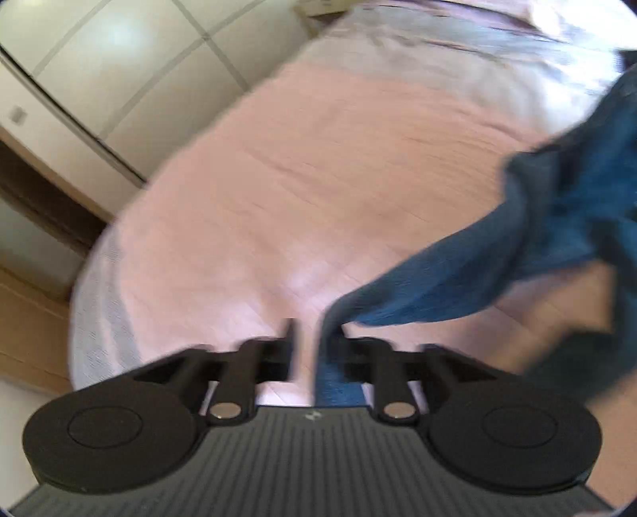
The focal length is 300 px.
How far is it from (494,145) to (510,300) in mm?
276

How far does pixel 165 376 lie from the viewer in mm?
79

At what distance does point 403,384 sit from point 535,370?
306 millimetres

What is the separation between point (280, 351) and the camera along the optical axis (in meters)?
0.103

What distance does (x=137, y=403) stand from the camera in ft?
0.187

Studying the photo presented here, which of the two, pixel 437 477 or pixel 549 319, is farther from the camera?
pixel 549 319

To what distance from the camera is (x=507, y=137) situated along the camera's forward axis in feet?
1.329

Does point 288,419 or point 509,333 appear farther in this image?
point 509,333

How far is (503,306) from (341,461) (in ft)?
1.106

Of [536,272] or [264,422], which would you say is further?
[536,272]

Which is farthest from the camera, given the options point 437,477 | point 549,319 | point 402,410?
point 549,319

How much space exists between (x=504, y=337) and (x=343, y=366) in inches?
11.43

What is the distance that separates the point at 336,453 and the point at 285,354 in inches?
2.16

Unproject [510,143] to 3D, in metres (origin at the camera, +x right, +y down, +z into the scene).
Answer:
(0.329, -0.201, 0.397)

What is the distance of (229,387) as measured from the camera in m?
0.071

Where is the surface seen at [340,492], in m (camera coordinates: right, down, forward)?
(0.004, 0.040, 0.040)

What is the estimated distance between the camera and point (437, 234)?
40.0 cm

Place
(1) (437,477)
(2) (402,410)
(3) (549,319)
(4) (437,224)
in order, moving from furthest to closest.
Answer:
(4) (437,224) > (3) (549,319) > (2) (402,410) > (1) (437,477)

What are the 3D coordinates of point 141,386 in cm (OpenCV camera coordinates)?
(-4.6, 3.3, 6.3)

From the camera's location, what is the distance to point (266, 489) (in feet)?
0.131

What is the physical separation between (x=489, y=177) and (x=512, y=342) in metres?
0.256

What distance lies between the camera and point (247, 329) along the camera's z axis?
45.1 cm

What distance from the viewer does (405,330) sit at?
0.347 meters
